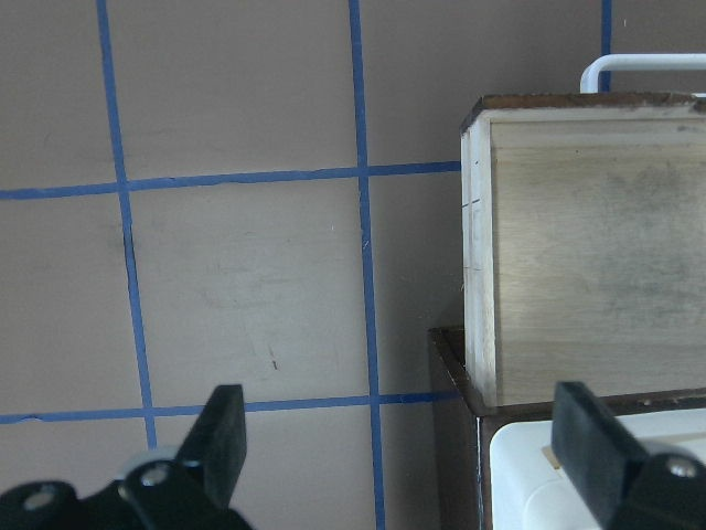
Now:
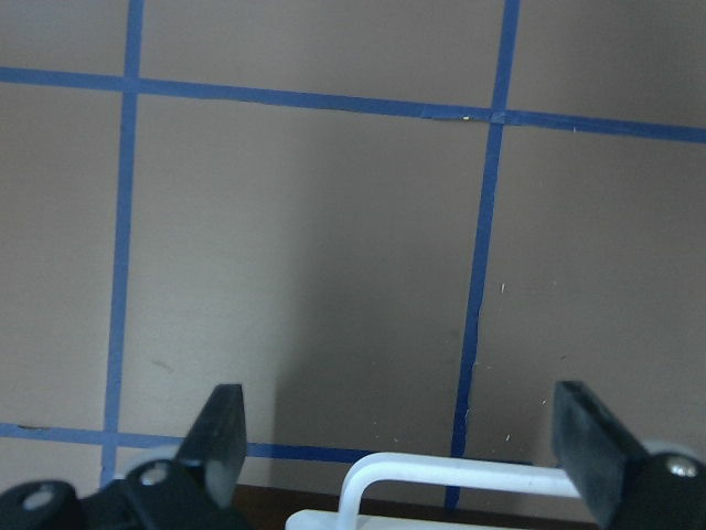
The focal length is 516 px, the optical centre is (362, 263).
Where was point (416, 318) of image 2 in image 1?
[566, 53]
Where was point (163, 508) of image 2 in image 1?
on the gripper
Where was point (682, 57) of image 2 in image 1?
out of view
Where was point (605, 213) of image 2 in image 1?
out of view
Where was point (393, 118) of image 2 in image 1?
out of view
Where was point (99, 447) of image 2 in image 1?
[355, 179]
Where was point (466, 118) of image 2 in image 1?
out of view
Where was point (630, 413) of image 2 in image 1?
out of view
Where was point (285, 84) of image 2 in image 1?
out of view
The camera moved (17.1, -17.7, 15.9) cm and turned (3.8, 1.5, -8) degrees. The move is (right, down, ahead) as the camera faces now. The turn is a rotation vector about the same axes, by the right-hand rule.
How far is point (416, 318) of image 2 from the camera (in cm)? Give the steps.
Match in image 1: (566, 53)
Lens distortion: small
With the camera's turn undone = (566, 53) rotated by (-3.8, -1.5, 8) degrees = (570, 122)
Parallax in y = 122 - 318 = -196 px
Pixels from centre = 122 - 263 = -141 px
Depth = (focal length · move down - pixels from centre · move ahead) / parallax = (516 · (-17.7) - (-141) · 15.9) / (-196) = (-9133.2 - (-2241.9)) / (-196) = -6891.3 / (-196) = 35.2 cm
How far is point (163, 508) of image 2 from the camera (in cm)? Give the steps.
Match in image 1: it moves with the camera, so can't triangulate
Depth by eye ≈ 8.6 cm
